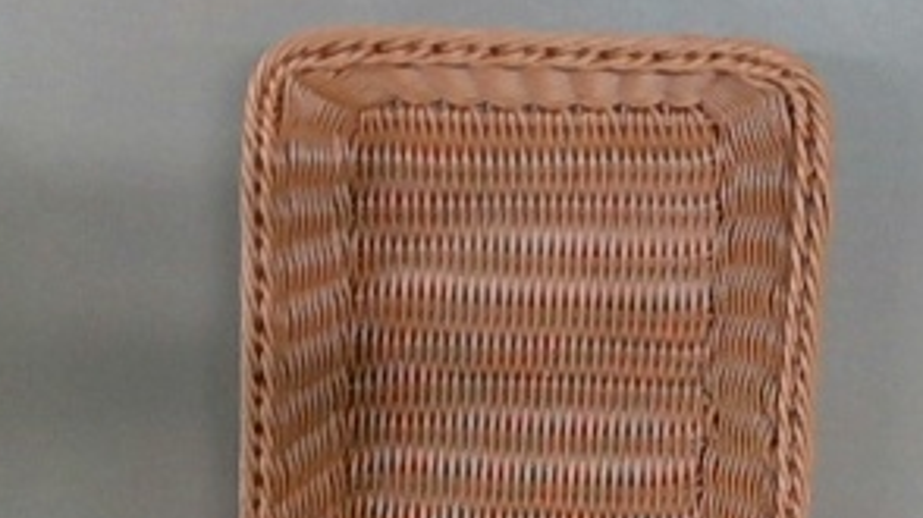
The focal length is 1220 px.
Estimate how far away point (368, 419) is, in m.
0.576
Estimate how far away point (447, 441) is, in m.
0.576
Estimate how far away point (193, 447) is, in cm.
58.0
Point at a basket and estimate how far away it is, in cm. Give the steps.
Position in the image: (535, 255)
Opposite edges: (246, 411), (808, 425)
Size in the image = sqrt((808 - 246)**2 + (425 - 411)**2) = 562 px
True size ~ 24.1 cm
Distance from the camera = focal length * true size / size in the image = 1220 * 24.1 / 562 = 52.3 cm
